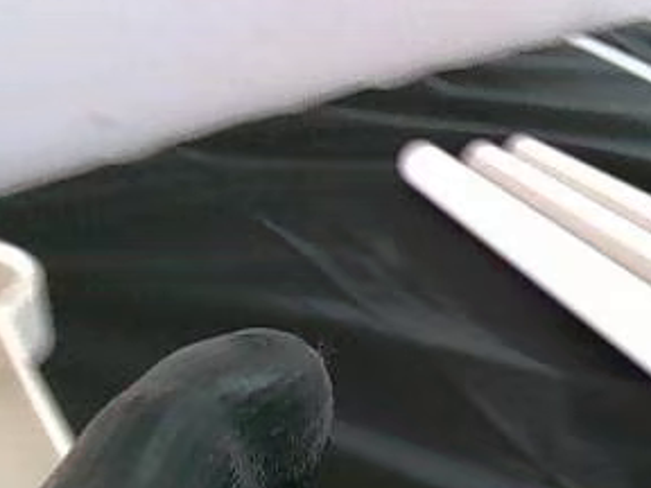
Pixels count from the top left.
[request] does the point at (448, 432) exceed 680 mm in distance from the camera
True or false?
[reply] False.
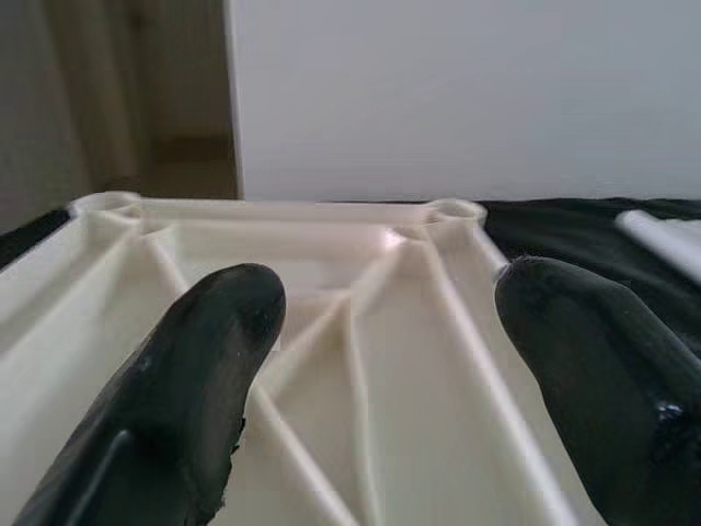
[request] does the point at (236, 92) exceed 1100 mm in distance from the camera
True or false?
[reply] False.
